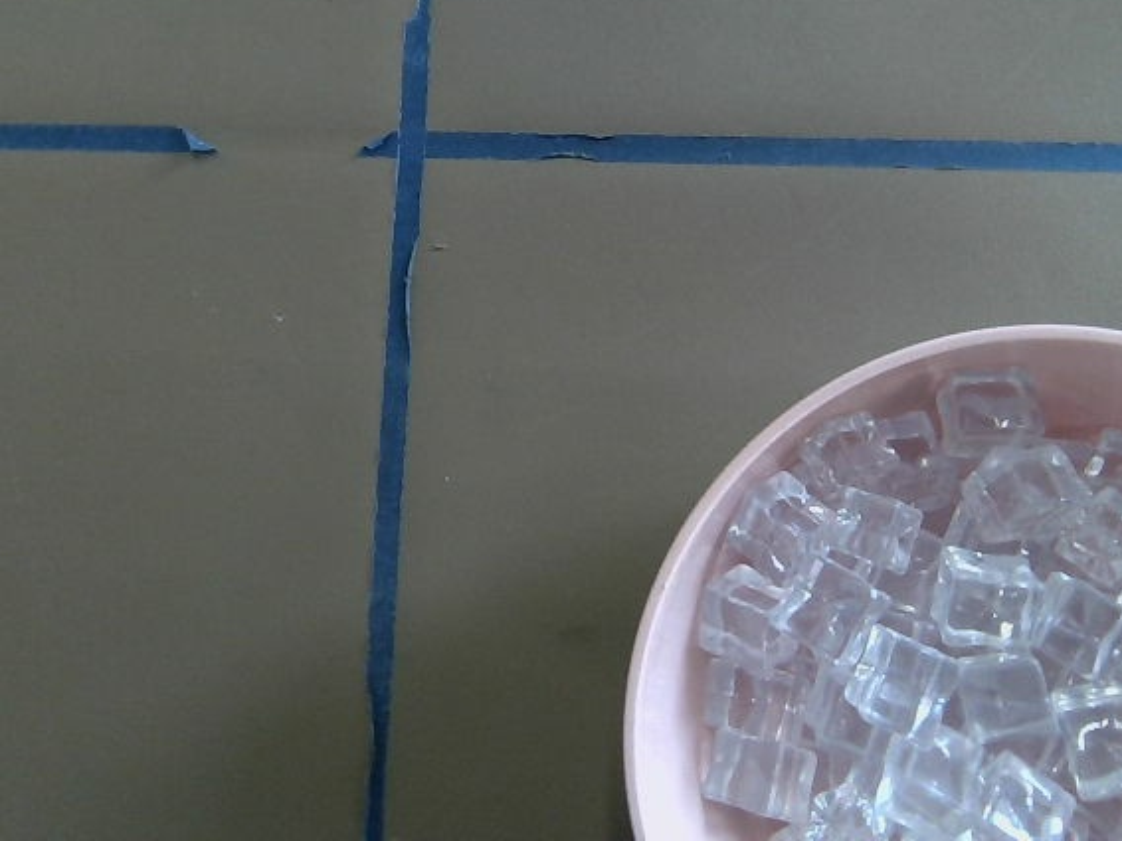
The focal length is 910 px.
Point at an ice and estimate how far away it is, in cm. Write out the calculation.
Location: (986, 592)
Edge pixels: (935, 593), (1035, 609)
Apparent span = √((1035 − 935)² + (609 − 593)²) = 101 px
Real span ≈ 2.7 cm
Depth = focal length × real span ÷ apparent span = 910 × 2.7 ÷ 101 = 24.3 cm
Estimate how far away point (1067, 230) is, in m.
0.317
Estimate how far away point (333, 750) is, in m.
0.330
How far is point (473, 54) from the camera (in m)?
0.335
